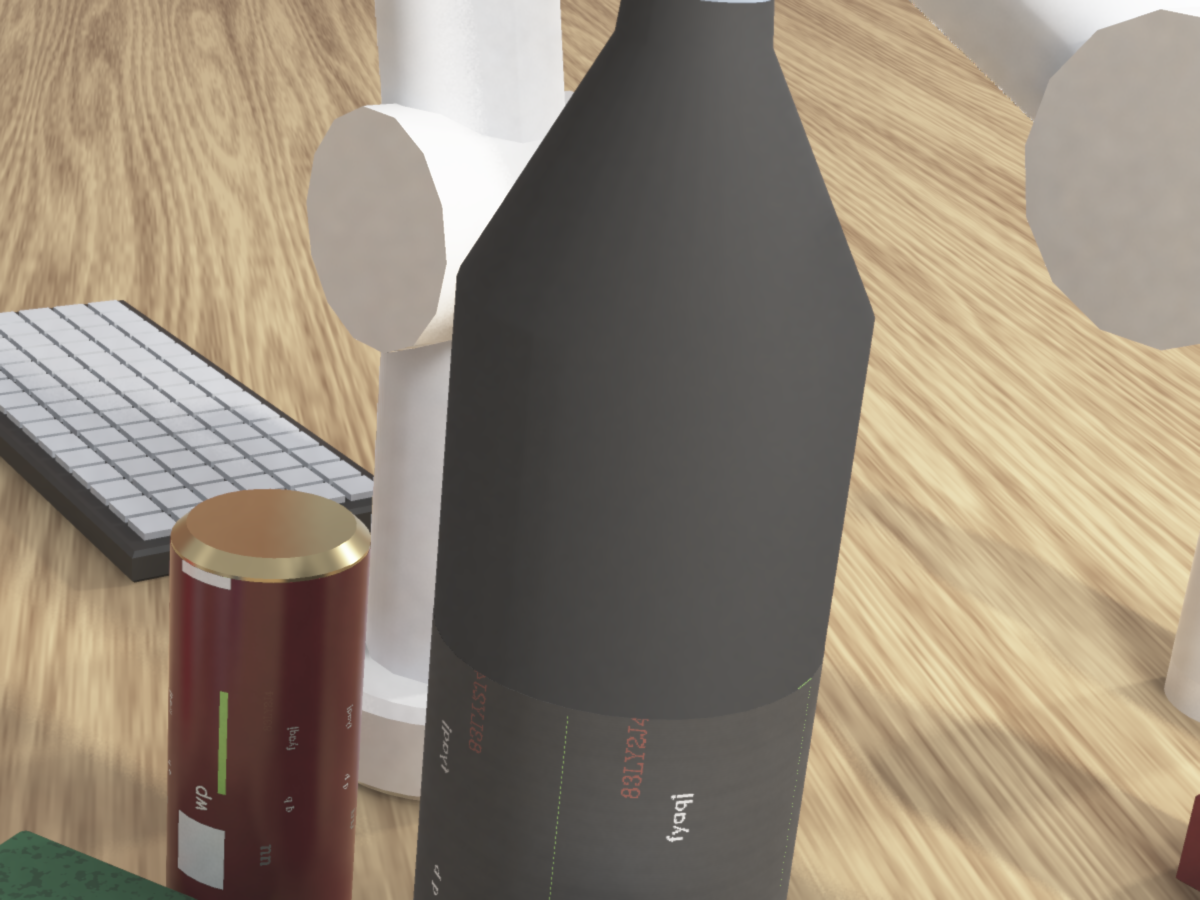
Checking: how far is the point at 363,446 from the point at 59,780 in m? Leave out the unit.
0.320

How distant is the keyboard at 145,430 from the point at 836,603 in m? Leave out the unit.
0.321

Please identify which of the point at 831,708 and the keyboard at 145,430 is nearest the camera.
point at 831,708

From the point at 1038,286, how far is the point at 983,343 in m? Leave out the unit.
0.153

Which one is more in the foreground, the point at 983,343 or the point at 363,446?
point at 363,446

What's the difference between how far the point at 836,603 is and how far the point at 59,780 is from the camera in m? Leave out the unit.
0.180

